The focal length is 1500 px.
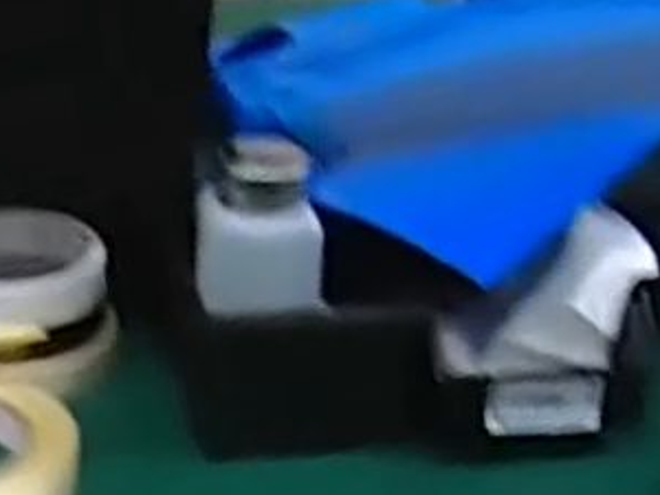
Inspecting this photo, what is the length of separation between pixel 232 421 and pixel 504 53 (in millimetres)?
379

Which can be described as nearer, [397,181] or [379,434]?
[379,434]

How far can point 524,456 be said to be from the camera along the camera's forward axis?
67.3cm

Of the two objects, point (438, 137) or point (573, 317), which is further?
point (438, 137)

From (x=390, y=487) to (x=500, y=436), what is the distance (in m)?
0.054

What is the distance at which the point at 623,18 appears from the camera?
36.87 inches

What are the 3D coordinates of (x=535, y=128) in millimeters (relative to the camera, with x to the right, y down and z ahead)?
(130, -75, 960)

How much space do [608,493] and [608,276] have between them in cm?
9.9

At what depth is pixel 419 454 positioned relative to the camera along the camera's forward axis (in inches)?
26.11

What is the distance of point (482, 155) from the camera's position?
37.97 inches

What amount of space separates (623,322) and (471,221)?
0.297 metres

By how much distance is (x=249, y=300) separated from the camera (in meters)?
0.652

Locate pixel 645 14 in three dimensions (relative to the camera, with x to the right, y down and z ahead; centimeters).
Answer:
(19.3, -14.2, 93.2)

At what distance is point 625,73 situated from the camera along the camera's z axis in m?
0.944

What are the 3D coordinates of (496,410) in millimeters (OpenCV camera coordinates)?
(73, 72, 664)

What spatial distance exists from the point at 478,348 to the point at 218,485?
0.487 feet

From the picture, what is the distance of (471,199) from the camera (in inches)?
38.29

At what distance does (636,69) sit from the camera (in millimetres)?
942

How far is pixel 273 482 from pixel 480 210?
360mm

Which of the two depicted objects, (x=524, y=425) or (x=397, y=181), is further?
(x=397, y=181)

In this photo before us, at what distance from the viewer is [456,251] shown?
0.979 m
